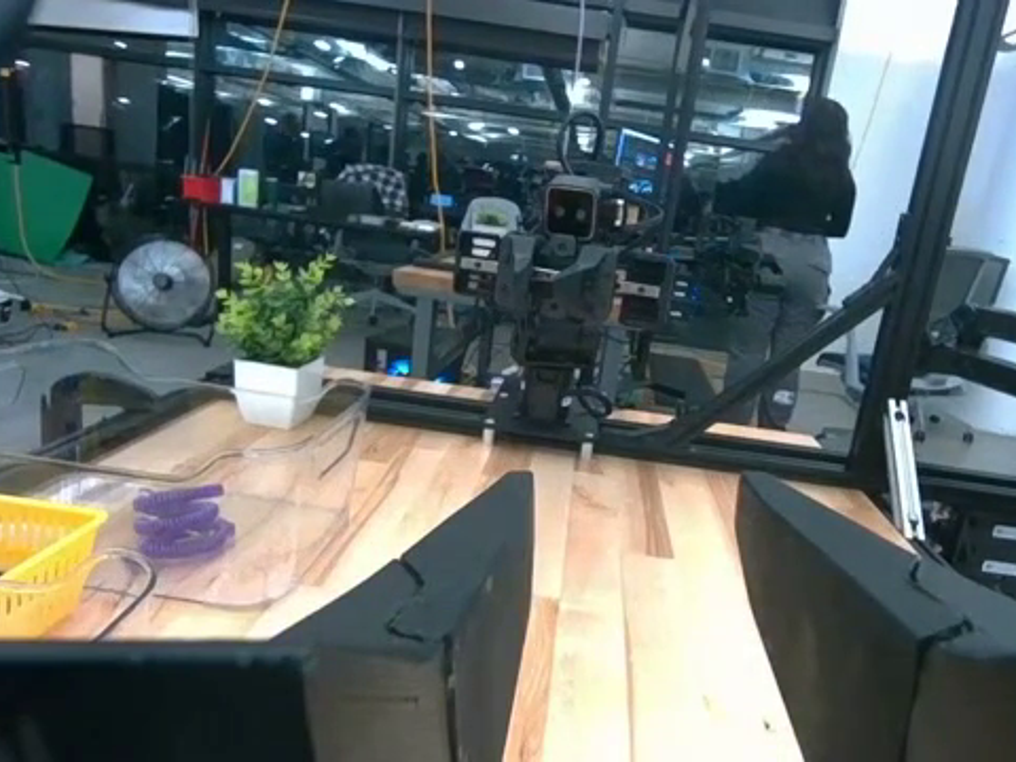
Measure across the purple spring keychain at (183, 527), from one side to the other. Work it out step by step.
Actual span ~ 5.0 cm
Opposite edges: (178, 489), (188, 558)
Span in the image = sqrt((188 - 178)**2 + (558 - 489)**2) = 70 px
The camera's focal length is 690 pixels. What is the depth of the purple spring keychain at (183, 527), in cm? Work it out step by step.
Distance from the camera = focal length * actual span / span in the image = 690 * 5.0 / 70 = 49.3 cm
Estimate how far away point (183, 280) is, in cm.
357.4
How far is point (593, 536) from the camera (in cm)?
58.3
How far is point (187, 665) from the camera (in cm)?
3.5
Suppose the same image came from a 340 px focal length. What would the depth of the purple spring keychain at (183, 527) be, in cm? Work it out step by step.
Distance from the camera = focal length * actual span / span in the image = 340 * 5.0 / 70 = 24.3 cm
